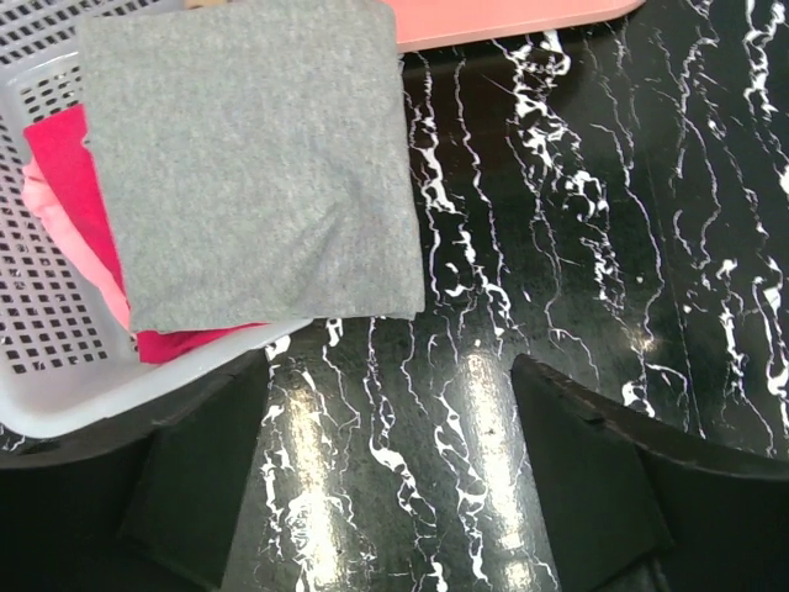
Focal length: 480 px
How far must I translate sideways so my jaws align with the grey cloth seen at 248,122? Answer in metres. 0.08 metres to the left, roughly.
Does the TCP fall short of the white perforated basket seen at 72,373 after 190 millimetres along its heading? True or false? False
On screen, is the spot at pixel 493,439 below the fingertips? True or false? True.
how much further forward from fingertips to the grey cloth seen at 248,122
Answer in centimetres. 16 centimetres ahead.
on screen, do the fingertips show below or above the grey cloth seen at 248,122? In the photo, the fingertips are below the grey cloth seen at 248,122.
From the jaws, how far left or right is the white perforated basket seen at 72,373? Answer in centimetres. Estimate: 23 centimetres to the left.
